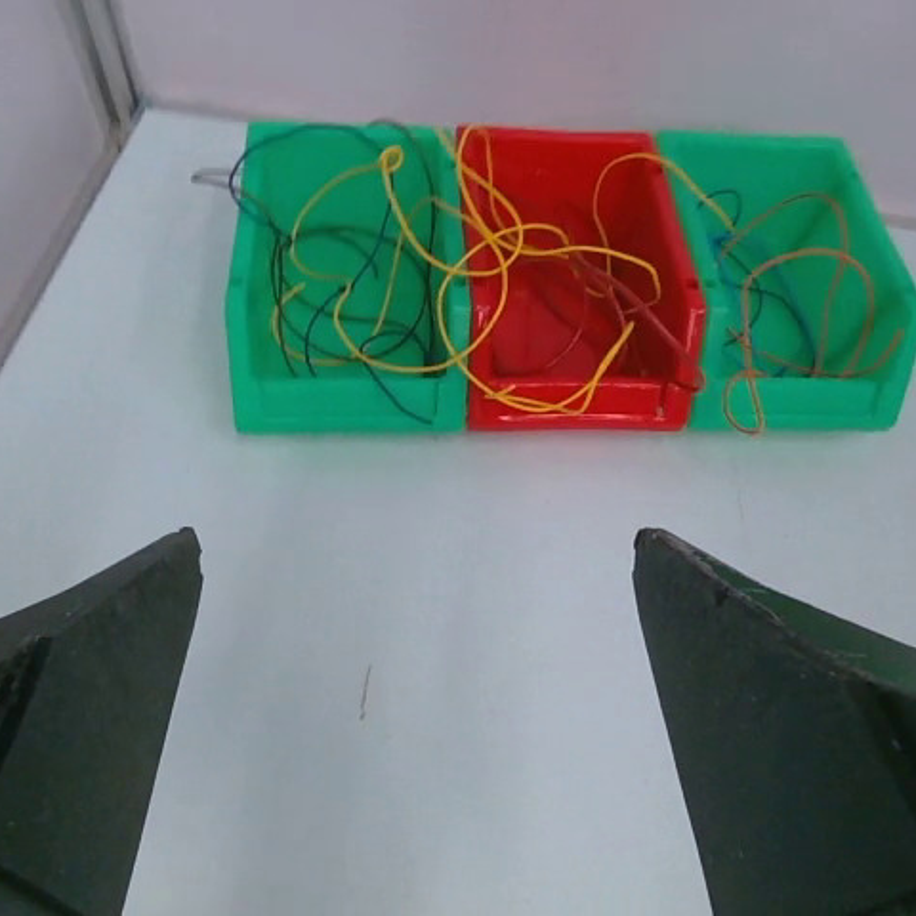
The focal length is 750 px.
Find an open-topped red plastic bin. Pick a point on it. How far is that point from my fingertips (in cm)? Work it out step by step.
Where the fingertips would meet: pixel (413, 552), depth ≈ 14.9 cm
Open-topped red plastic bin: pixel (550, 342), depth ≈ 45.6 cm
Forward = object depth − fingertip depth = 45.6 − 14.9 = 30.7 cm
Right of the fingertips ≈ 8.0 cm
Down from the fingertips ≈ -9.2 cm
Straight-line distance = √(forward² + right² + down²) = √(30.7² + 8.0² + (-9.2)²) = 33.0 cm
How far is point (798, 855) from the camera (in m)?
0.086
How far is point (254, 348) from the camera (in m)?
0.387
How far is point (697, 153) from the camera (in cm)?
45.0
